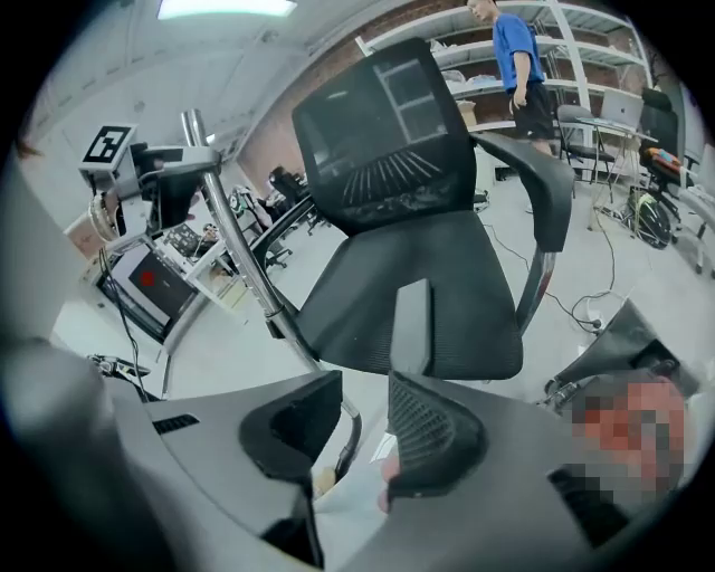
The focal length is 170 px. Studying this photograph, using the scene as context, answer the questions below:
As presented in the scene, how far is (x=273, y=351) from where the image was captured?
1164 millimetres

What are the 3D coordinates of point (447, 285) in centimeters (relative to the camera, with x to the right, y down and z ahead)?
(15.6, -0.9, 28.9)

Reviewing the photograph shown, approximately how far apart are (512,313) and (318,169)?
0.62m

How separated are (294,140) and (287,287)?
323.2cm

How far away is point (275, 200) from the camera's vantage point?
3286mm

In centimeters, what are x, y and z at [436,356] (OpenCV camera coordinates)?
(10.6, 9.4, 22.1)

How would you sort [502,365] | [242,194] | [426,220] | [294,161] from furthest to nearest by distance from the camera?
[294,161], [242,194], [426,220], [502,365]

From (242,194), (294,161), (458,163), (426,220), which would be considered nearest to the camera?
(458,163)

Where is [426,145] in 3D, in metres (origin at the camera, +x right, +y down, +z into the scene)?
(0.156, -0.352, 0.322)

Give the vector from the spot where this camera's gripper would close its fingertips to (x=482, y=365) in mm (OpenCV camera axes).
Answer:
(164, 46, 77)

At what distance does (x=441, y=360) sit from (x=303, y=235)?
3182 mm

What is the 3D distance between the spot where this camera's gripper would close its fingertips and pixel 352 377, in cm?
72.7

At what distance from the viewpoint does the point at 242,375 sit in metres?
1.14

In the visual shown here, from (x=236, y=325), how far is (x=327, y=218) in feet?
6.45

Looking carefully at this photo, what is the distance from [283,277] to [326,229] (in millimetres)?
1020

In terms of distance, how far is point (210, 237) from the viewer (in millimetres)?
1310

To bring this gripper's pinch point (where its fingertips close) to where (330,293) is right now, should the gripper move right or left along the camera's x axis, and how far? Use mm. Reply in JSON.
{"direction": "left", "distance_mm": 76}

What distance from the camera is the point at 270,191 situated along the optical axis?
3912mm

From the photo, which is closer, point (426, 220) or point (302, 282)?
point (426, 220)

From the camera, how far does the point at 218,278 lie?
2057 millimetres

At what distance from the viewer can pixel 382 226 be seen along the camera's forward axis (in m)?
0.56

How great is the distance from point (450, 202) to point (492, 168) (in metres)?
1.62

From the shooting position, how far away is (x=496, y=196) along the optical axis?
1.19 meters

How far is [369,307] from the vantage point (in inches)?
13.41

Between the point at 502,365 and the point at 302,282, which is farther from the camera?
the point at 302,282

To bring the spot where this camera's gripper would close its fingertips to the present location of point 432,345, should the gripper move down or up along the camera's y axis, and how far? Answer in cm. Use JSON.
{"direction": "down", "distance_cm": 2.8}

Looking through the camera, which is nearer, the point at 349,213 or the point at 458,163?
the point at 458,163
